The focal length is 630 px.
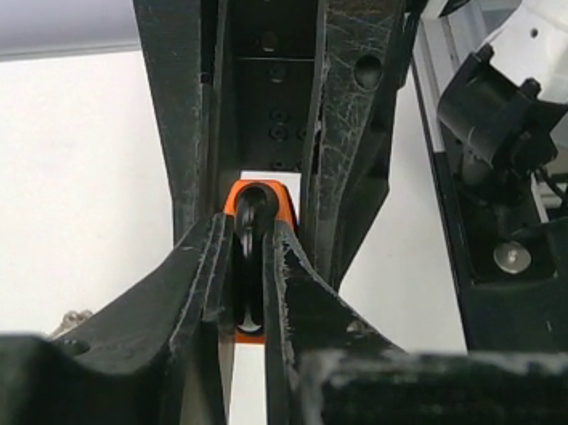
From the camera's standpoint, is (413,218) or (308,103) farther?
(413,218)

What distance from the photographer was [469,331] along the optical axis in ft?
1.734

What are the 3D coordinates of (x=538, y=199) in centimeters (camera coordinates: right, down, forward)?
(23.1, -1.2, 57.6)

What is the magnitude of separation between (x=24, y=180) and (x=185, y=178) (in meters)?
0.517

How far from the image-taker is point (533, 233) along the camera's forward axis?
0.558 metres

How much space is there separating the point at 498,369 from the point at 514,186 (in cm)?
56.0

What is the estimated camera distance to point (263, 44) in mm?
190

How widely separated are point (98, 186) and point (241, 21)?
0.480 metres

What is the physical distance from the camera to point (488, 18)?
0.733 metres

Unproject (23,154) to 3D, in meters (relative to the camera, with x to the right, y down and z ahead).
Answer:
(-0.280, -0.062, 0.665)

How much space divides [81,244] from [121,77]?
0.224 m

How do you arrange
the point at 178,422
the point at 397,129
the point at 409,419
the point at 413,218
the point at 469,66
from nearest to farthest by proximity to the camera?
1. the point at 409,419
2. the point at 178,422
3. the point at 469,66
4. the point at 413,218
5. the point at 397,129

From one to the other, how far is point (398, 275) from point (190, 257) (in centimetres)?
46.3

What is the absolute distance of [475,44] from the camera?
71.0 centimetres

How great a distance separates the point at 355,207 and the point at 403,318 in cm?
36.6

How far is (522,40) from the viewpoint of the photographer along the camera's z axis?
0.454 metres

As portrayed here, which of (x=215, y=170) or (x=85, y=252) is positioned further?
(x=85, y=252)

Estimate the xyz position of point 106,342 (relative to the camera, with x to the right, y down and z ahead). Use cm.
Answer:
(-2.1, 1.5, 7.6)

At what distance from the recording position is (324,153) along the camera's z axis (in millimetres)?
181

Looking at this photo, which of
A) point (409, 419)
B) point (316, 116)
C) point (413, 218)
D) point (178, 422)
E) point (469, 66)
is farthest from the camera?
point (413, 218)

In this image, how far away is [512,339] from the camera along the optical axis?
0.521 meters

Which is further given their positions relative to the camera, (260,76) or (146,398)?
(260,76)

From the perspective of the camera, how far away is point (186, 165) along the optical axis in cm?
18.8
